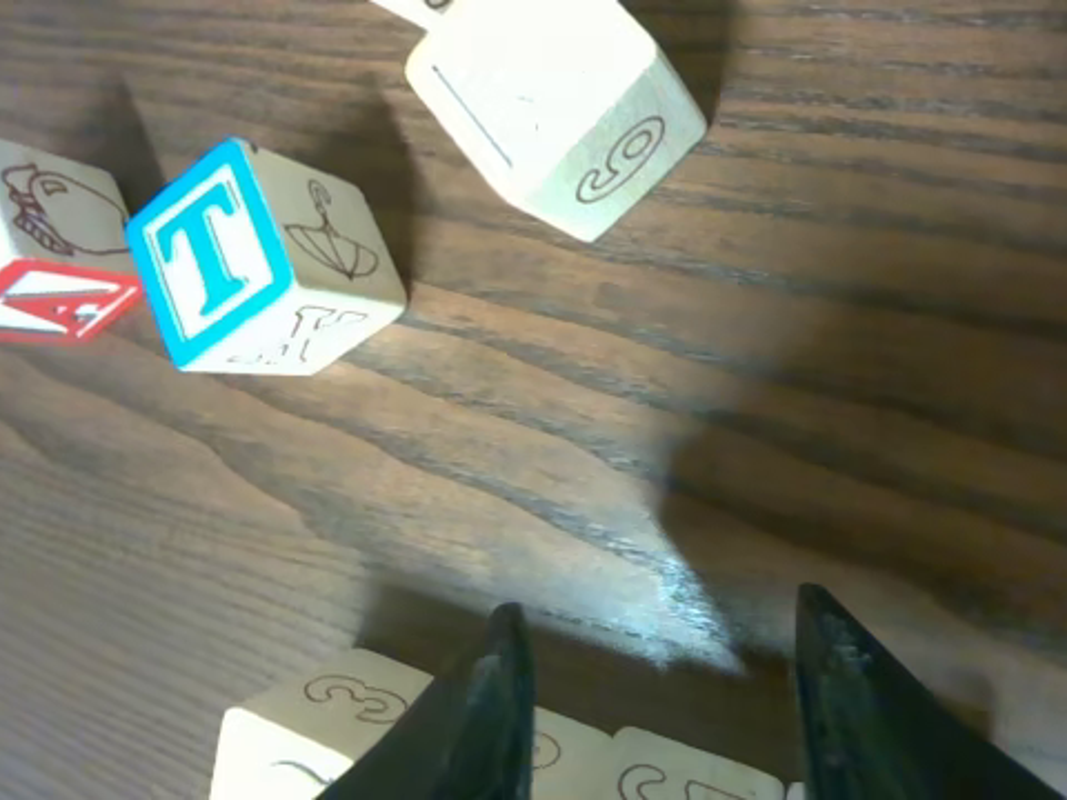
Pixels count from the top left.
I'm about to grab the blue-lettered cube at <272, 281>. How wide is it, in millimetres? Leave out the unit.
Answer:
42
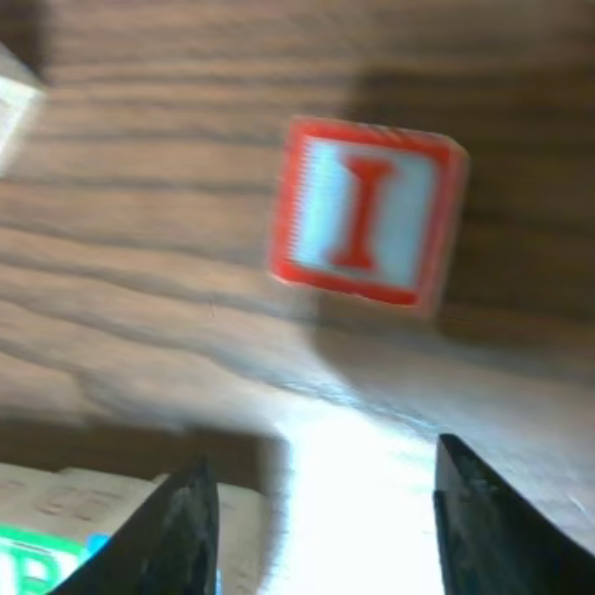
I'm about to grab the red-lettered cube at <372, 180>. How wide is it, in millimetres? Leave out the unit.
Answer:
30
